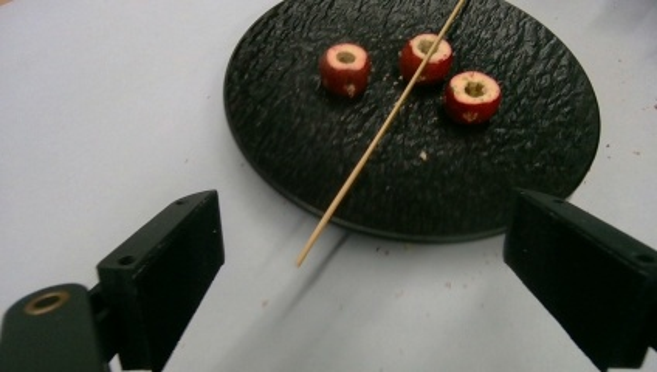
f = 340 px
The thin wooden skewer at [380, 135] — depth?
Roughly 18 cm
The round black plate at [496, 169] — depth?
Roughly 17 cm
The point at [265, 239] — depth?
Roughly 17 cm
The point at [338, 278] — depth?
Roughly 16 cm
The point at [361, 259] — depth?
Roughly 16 cm
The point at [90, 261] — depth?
Roughly 16 cm
